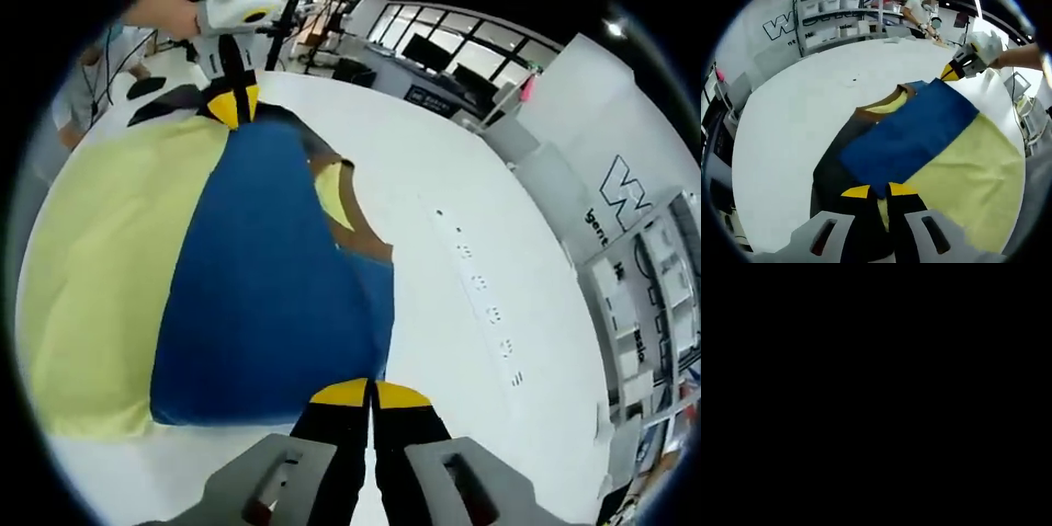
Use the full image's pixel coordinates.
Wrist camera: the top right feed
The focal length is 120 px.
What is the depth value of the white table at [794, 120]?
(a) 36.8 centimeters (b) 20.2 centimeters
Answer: b
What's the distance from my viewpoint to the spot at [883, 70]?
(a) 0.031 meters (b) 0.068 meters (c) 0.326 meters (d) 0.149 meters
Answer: c
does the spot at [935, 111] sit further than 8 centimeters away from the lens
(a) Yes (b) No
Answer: a
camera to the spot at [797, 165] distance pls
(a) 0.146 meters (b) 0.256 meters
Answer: a
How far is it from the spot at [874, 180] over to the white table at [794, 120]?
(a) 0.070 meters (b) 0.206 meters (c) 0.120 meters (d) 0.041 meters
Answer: b
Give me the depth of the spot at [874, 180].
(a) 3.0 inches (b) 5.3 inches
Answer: b
